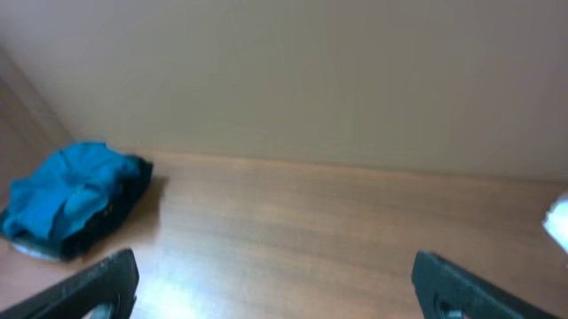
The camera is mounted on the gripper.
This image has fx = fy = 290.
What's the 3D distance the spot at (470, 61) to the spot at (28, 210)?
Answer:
79.5 cm
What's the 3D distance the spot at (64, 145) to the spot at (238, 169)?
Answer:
67.3 cm
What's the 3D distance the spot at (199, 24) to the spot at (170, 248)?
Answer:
41.7 cm
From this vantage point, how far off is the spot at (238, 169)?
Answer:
68.4 cm
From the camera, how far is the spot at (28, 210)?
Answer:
53.4 cm
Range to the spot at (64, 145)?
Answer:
94.4 cm
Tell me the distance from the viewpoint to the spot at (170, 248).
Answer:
53.0 cm
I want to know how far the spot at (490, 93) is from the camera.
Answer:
43.3 cm
